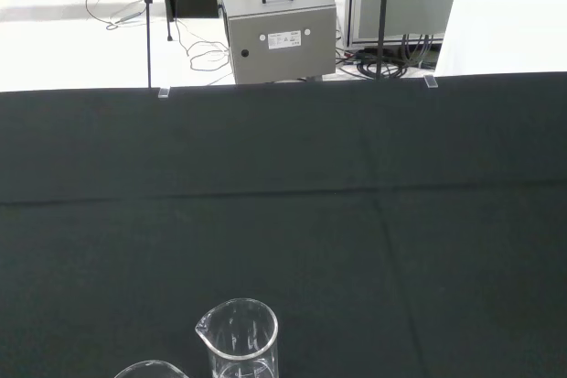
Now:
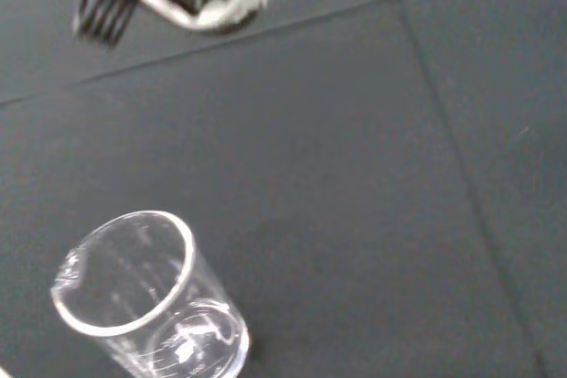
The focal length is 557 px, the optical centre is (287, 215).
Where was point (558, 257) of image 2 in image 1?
[454, 364]
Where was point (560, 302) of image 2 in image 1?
out of view
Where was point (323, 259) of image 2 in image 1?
[323, 344]
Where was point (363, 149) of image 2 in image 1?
[350, 282]
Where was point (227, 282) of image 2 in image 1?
hidden
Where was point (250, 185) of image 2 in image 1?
[278, 291]
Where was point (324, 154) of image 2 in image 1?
[326, 280]
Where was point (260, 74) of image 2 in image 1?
[285, 219]
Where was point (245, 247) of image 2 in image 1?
hidden
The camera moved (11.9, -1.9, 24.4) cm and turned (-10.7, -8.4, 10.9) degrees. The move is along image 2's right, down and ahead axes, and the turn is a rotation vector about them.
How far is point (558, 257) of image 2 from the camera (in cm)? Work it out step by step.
Match in image 1: (454, 364)
Lens distortion: small
With the camera's turn undone = (454, 364) rotated by (10.7, 8.4, -10.9) degrees = (558, 220)
Disparity in y = 220 - 257 = -37 px
Pixels from centre = 220 - 215 = 5 px
Depth = (focal length * move down - pixels from centre * move ahead) / disparity = (557 * (-1.9) - 5 * 24.4) / (-37) = (-1058.3 - 122) / (-37) = -1180.3 / (-37) = 31.9 cm
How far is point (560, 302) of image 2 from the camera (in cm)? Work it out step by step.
Match in image 1: out of view, so can't triangulate
Estimated depth ~ 30.1 cm
